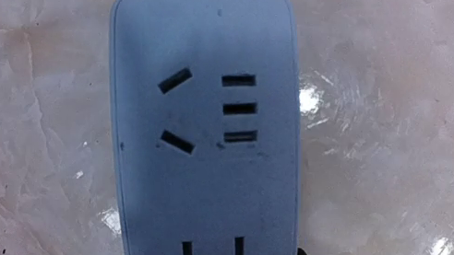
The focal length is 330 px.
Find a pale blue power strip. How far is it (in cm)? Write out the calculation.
Position in the image: (205, 86)
Endpoints: (115, 155), (298, 155)
Size in pixels = 298 − 115 = 183 px
Physical size ≈ 4.4 cm
Depth = focal length × physical size / size in pixels = 330 × 4.4 / 183 = 7.9 cm
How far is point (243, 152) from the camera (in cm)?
7.6
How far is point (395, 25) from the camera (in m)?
0.12
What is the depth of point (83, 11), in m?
0.14
